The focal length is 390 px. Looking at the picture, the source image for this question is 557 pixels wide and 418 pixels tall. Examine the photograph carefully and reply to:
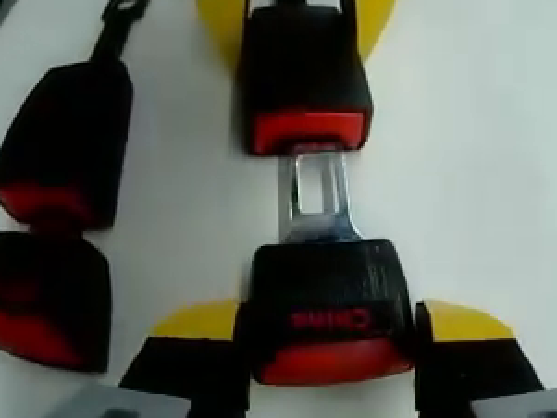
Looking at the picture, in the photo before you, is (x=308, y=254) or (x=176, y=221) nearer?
(x=308, y=254)

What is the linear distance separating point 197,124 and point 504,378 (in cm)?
15.1

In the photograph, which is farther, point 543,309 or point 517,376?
point 543,309

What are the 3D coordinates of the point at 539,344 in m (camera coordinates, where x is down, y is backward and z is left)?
(0.061, -0.128, -0.103)

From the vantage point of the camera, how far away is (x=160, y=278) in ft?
0.470

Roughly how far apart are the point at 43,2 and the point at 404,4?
24.1 cm

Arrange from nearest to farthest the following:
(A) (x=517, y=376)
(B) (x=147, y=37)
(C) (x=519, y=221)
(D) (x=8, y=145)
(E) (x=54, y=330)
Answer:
(A) (x=517, y=376) → (E) (x=54, y=330) → (D) (x=8, y=145) → (C) (x=519, y=221) → (B) (x=147, y=37)

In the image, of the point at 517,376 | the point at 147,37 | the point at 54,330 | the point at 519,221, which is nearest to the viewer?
the point at 517,376

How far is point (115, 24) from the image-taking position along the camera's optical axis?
0.182 metres

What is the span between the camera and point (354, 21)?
5.81 inches

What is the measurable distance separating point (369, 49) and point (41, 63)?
18.2cm

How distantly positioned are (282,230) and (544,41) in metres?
0.196

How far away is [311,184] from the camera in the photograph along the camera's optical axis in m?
0.151

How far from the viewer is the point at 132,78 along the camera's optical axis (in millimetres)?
181

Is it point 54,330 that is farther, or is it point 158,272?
point 158,272

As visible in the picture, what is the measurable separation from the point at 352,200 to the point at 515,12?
173mm

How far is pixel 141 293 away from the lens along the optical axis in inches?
5.55

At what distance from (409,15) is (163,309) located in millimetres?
193

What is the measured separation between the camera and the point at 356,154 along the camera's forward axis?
163mm

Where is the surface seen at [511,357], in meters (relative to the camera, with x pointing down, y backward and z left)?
(0.037, -0.074, -0.051)

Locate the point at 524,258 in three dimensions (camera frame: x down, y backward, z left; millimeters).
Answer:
(25, -144, -103)

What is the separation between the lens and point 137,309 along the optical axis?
0.453ft

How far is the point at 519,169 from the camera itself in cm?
15.8
